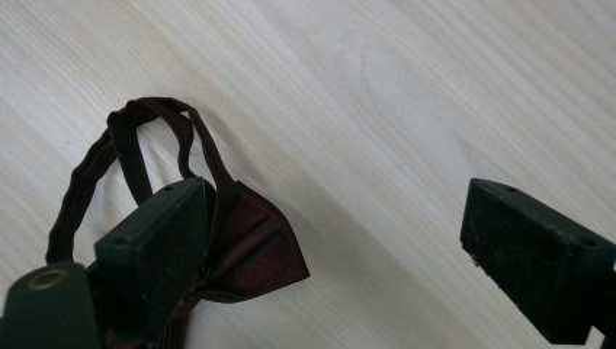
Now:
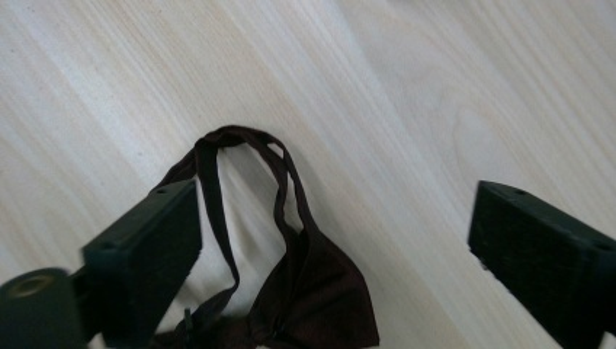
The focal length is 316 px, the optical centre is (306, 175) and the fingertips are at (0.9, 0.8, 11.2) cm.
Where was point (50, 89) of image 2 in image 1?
out of view
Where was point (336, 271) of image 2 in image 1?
[260, 217]
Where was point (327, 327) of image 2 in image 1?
[256, 270]
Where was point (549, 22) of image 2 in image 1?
out of view
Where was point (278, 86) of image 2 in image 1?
[186, 58]
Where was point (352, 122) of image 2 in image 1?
[261, 79]
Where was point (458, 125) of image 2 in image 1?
[364, 64]
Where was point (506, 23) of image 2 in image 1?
out of view
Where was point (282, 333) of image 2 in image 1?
[212, 282]
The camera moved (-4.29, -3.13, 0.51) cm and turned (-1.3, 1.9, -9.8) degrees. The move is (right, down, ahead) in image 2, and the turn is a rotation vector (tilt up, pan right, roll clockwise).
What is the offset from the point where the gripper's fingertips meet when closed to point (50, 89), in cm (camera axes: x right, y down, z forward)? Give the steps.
Match in image 1: out of view, so can't triangulate
Depth by eye ≈ 14.9 cm
Right of the camera = (x - centre x) × depth / focal length = (50 - 306) × 14.9 / 316 = -12.1 cm
Down from the camera = (y - centre y) × depth / focal length = (89 - 175) × 14.9 / 316 = -4.1 cm
From the fingertips = (right, down, depth) - fingertips = (-12.1, -4.1, 14.9) - (0.9, 0.8, 11.2) = (-13.0, -4.9, 3.7) cm
Between the fingers? no
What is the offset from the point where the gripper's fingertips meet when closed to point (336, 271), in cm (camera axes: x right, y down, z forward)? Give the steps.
Match in image 1: (260, 217)
Lens distortion: small
Without the rotation = (260, 217) rotated by (1.3, -1.9, 9.8) degrees = (244, 201)
Parallax in x = 244 - 336 = -92 px
Pixels from centre = 244 - 306 = -62 px
Depth = (focal length × move right - pixels from centre × move ahead) / parallax = (316 × (-4.29) - (-62) × 0.51) / (-92) = (-1355.64 - (-31.62)) / (-92) = -1324.02 / (-92) = 14.4 cm
Right of the camera = (x - centre x) × depth / focal length = (336 - 306) × 14.4 / 316 = 1.4 cm
Down from the camera = (y - centre y) × depth / focal length = (271 - 175) × 14.4 / 316 = 4.4 cm
From the fingertips = (right, down, depth) - fingertips = (1.4, 4.4, 14.4) - (0.9, 0.8, 11.2) = (0.5, 3.6, 3.2) cm
Between the fingers? no
